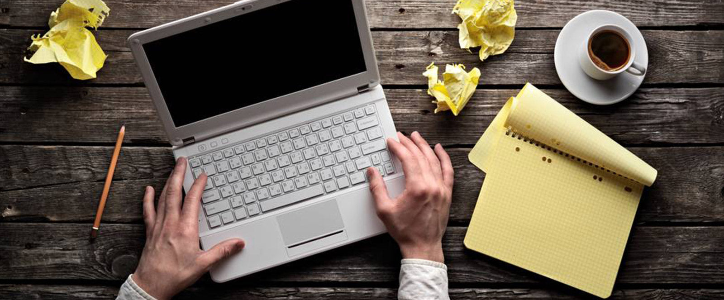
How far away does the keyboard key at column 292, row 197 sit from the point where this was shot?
1.061 meters

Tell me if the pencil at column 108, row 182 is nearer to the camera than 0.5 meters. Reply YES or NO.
NO

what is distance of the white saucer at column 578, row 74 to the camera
1.114 meters

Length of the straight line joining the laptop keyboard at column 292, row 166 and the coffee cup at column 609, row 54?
0.465 meters

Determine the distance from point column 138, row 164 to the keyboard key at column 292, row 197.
0.236 meters

